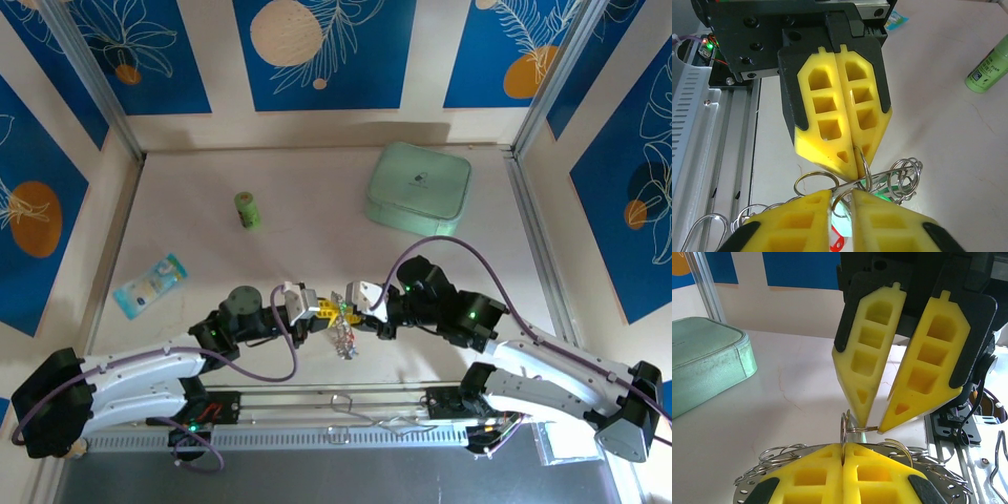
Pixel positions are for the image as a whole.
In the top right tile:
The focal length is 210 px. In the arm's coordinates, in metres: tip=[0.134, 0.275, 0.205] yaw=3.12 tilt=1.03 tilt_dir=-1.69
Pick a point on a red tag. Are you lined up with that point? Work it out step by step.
Red tag: at (839, 243)
Spot straight below the gripper: (816, 232)
Offset right in the image: about 0.027 m
Offset up in the image: about -0.011 m
Image right, in the arm's axes = (cos(yaw), sin(yaw)) = (cos(3.12), sin(3.12)) = (-1.000, 0.022)
Image up, in the arm's axes = (-sin(yaw), cos(yaw)) = (-0.022, -1.000)
Move = offset right * image right + offset up * image up = 0.027 * (-1.000, 0.022) + (-0.011) * (-0.022, -1.000) = (-0.027, 0.012) m
New position = tip + move = (0.134, 0.275) + (-0.027, 0.012) = (0.107, 0.287) m
Length of the move = sqrt((-0.027)^2 + 0.012^2) = 0.030 m
Lined up (within 0.02 m)? 0.030 >= 0.02, so no
